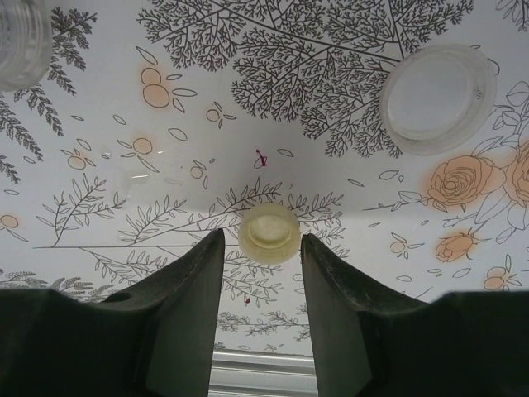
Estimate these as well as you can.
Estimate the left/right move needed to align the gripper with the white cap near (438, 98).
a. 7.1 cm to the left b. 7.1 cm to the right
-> b.
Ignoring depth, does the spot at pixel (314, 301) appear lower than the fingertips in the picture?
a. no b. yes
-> b.
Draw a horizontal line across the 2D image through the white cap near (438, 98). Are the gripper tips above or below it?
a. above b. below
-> b.
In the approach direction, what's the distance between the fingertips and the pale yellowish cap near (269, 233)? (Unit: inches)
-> 0.4 in
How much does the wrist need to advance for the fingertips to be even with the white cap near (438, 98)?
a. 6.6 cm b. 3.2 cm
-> b.
